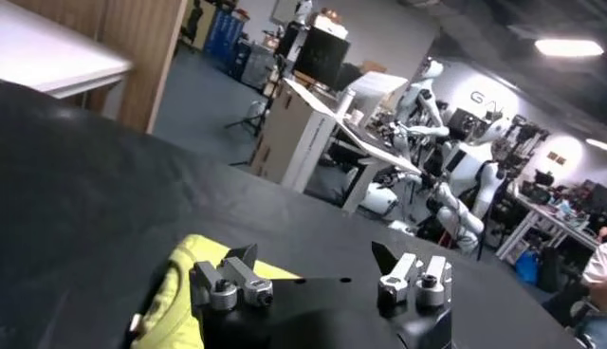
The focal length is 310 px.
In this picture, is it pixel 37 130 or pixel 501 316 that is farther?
pixel 501 316

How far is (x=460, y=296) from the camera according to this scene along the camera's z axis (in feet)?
1.965

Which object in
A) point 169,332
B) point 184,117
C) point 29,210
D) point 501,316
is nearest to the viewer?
point 169,332

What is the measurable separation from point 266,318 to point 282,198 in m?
0.473

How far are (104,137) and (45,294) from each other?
1.044 feet

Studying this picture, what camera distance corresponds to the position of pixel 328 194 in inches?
118.85

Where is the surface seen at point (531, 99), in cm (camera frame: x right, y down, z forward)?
(350.5, -117.8, 475.7)

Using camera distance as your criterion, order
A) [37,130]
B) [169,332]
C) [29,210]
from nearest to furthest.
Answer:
[169,332] < [29,210] < [37,130]

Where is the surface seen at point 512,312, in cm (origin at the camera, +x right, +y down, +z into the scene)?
(43.5, 28.5, 64.4)

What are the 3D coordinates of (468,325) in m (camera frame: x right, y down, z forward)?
(0.275, 0.251, 0.518)

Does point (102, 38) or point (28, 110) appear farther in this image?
point (102, 38)

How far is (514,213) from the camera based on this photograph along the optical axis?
3.665 m

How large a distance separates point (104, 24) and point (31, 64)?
67.6 cm

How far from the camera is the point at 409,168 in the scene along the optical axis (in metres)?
1.564

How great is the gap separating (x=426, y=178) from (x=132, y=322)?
5.890ft

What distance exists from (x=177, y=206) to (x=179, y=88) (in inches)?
154.91

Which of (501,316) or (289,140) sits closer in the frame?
(501,316)

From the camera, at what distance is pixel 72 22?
45.84 inches

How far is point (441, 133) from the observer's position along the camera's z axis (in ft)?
8.950

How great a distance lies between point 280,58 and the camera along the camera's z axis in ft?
10.254

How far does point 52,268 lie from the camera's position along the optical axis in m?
0.279

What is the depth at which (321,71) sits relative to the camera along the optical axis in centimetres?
222.4

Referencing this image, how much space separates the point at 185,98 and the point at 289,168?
2.875 m
